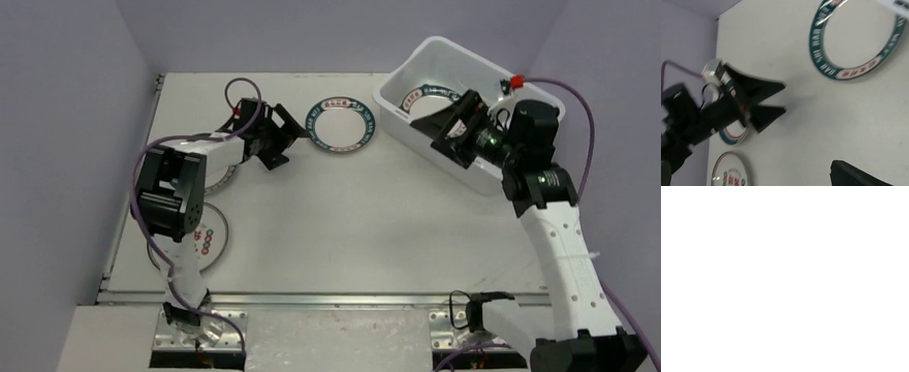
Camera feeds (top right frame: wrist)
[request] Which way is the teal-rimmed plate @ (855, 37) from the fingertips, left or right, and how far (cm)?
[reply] right 19.5
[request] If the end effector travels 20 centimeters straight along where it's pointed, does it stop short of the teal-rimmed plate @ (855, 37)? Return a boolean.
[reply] True
